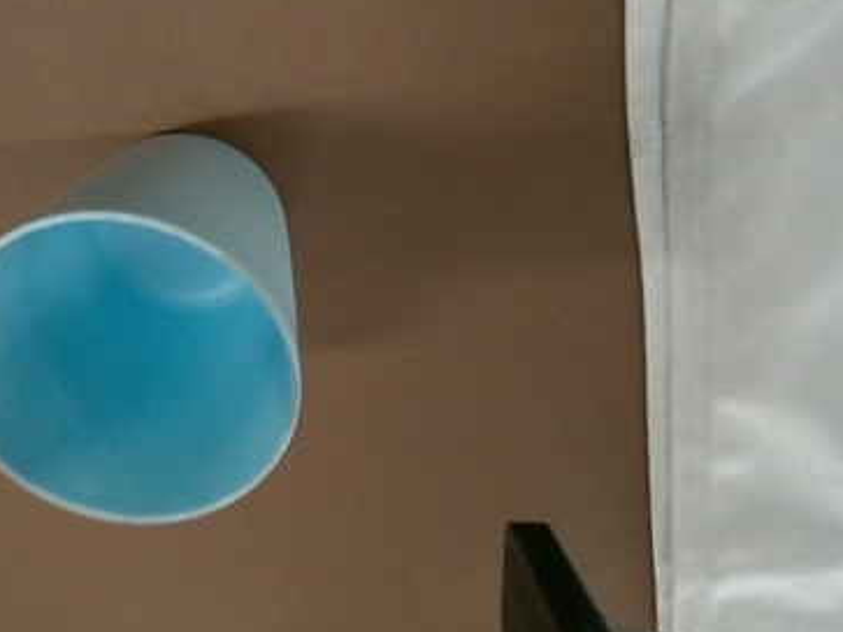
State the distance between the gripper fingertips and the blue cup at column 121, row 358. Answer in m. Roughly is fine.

0.10 m.

